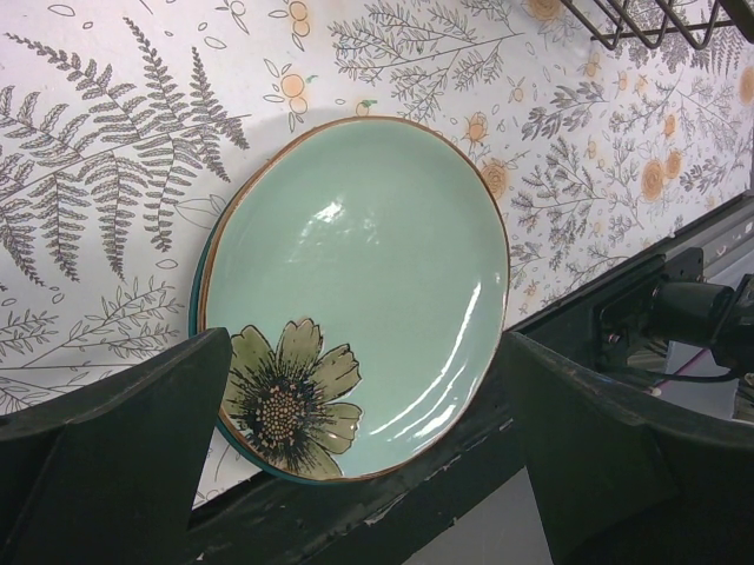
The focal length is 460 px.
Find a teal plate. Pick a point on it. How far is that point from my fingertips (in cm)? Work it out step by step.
Where the fingertips would meet: pixel (363, 342), depth ≈ 14.9 cm
Teal plate: pixel (351, 273), depth ≈ 26.0 cm
Ahead = object depth - fingertip depth = 26.0 - 14.9 = 11.1 cm
Right of the fingertips ≈ -0.8 cm
Down from the fingertips ≈ -2.5 cm
Distance = √(ahead² + right² + down²) = √(11.1² + (-0.8)² + (-2.5)²) = 11.4 cm
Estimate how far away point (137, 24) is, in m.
0.196
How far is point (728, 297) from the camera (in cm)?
41.0
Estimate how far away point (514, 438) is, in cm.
38.6
